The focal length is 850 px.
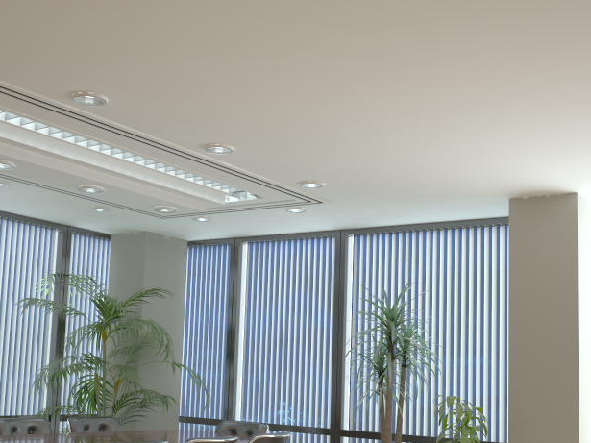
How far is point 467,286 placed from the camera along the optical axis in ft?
29.6

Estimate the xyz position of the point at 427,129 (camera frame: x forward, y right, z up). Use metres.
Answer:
(5.83, 0.88, 0.62)

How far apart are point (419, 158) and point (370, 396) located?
9.86ft

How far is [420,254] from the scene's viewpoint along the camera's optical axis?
9348mm

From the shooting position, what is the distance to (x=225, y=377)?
407 inches

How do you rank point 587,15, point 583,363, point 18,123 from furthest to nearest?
point 583,363 → point 18,123 → point 587,15

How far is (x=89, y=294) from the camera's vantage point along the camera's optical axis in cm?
963

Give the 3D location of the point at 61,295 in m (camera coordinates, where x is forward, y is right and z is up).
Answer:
(9.94, -2.79, -0.88)

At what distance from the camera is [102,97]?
5.27m

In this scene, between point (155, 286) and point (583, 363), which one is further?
point (155, 286)

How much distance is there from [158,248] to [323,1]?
6940mm

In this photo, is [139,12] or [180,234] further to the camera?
[180,234]

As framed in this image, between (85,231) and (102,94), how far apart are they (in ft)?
17.5

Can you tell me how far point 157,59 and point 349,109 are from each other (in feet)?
4.46

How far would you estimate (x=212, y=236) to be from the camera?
10.6 meters

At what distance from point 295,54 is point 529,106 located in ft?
5.33

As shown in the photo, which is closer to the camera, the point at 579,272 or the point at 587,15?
the point at 587,15

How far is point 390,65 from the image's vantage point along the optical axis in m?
4.69

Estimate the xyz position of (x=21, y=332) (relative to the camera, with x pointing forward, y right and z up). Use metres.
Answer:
(9.57, -3.17, -1.29)

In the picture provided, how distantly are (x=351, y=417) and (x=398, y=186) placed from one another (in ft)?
10.3

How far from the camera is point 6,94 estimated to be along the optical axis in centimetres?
527

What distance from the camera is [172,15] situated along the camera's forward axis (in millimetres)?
4092

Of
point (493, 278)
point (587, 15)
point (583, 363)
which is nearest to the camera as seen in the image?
point (587, 15)
